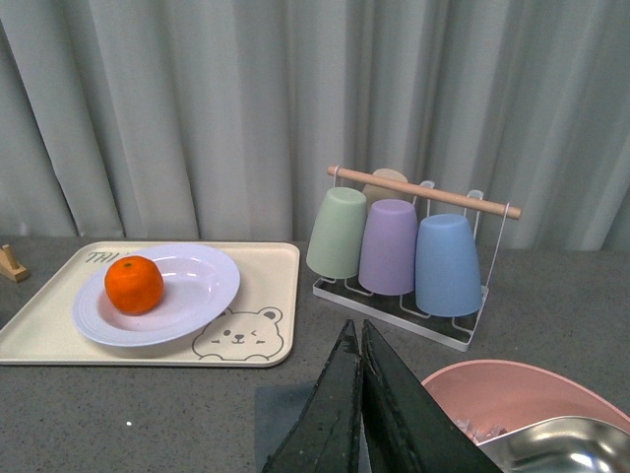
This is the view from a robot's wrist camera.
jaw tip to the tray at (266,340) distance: 0.43 m
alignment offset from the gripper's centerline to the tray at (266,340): left by 0.07 m, down by 0.30 m
